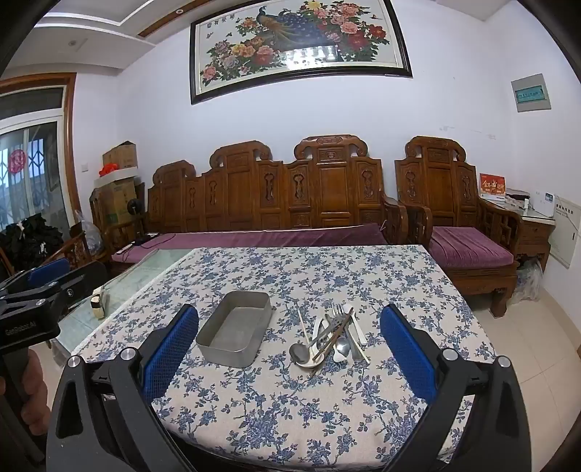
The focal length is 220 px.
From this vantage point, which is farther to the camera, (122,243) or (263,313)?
(122,243)

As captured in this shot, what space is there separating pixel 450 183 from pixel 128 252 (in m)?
2.498

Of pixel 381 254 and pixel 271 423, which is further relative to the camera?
pixel 381 254

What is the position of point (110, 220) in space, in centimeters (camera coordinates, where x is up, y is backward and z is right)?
(23.1, -159.7, -168.2)

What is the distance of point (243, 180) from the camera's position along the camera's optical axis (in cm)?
164.2

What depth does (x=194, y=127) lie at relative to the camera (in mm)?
1628

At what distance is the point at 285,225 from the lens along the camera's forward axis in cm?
160.4

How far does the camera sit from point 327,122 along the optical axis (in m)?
1.414

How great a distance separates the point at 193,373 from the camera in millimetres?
378

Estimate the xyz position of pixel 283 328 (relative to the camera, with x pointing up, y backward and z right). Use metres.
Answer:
(-0.196, -0.506, -0.015)

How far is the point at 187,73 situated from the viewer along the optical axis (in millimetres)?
1436

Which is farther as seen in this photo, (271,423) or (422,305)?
(422,305)

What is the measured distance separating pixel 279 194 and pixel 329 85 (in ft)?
3.029

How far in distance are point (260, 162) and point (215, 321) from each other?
4.461 feet

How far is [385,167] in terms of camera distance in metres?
1.426

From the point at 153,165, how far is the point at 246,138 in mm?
1054

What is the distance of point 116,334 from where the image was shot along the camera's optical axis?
1.542 feet
